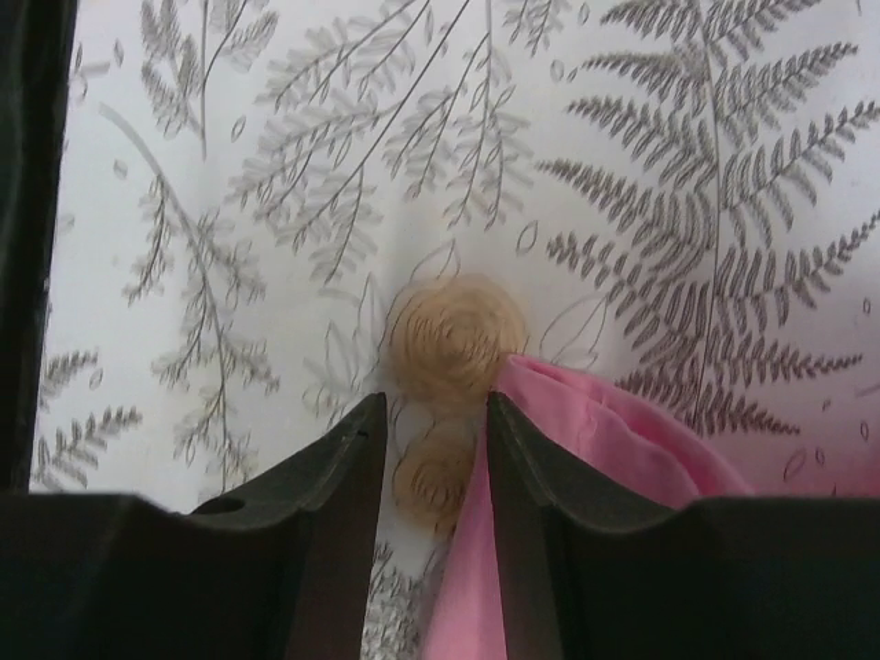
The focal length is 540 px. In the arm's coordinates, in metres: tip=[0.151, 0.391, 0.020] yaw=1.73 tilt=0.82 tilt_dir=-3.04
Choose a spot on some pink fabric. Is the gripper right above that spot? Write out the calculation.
Pink fabric: pixel (612, 429)
Going straight down, the gripper lands at: (434, 402)
Gap right in the picture ≈ 0.050 m
Gap up in the picture ≈ -0.008 m
Picture right, in the arm's axes = (cos(yaw), sin(yaw)) = (cos(1.73), sin(1.73)) = (-0.159, 0.987)
Picture up, in the arm's axes = (-sin(yaw), cos(yaw)) = (-0.987, -0.159)
Move = gap right · picture right + gap up · picture up = 0.050 · (-0.159, 0.987) + (-0.008) · (-0.987, -0.159) = (0.000, 0.051) m
Target = tip + move = (0.151, 0.391) + (0.000, 0.051) = (0.151, 0.442) m
Length of the move = √(0.000² + 0.051²) = 0.051 m
Lined up (within 0.02 m)? 0.051 ≥ 0.02, so no
